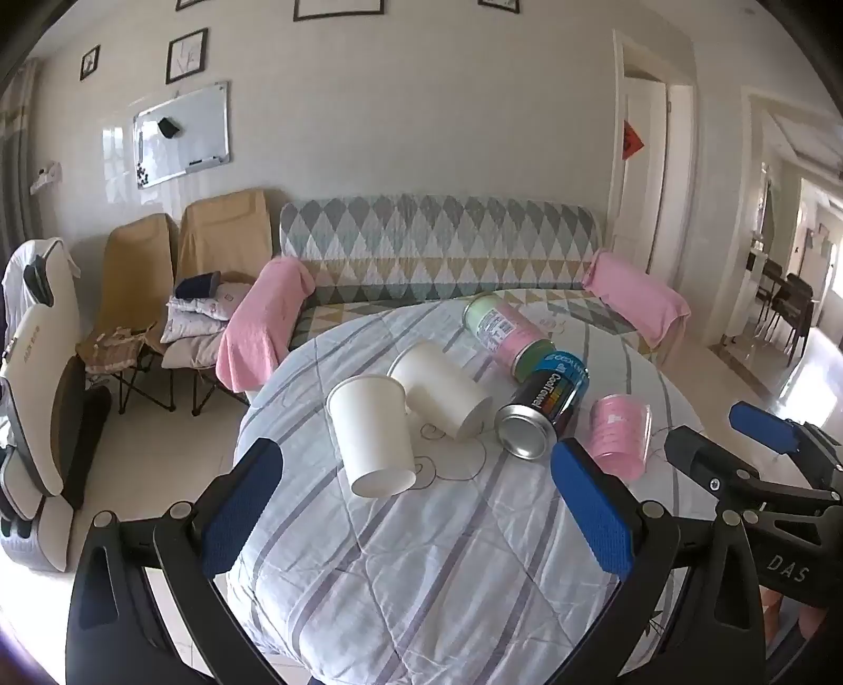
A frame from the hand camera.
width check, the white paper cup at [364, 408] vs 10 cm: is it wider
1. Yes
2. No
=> 2
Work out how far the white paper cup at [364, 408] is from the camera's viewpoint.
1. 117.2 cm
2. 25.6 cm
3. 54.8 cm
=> 2
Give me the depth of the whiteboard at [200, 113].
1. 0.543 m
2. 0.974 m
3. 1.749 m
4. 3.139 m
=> 2
